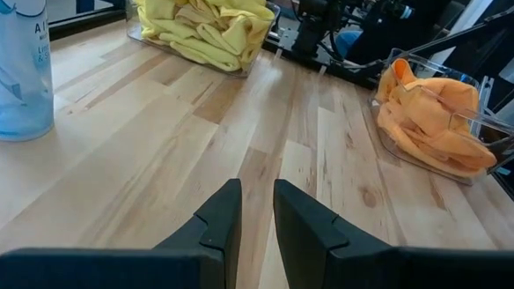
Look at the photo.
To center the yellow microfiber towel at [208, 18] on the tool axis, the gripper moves 5.4 cm to the left and 8.9 cm up.
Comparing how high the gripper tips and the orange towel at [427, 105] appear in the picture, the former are lower.
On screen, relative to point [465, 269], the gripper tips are higher.
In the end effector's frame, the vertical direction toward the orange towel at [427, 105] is down.
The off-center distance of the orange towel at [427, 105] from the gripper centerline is 26.2 cm to the right.
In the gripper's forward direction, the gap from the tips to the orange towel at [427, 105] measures 30.0 cm.
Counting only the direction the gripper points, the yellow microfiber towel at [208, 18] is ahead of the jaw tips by 40.1 cm.
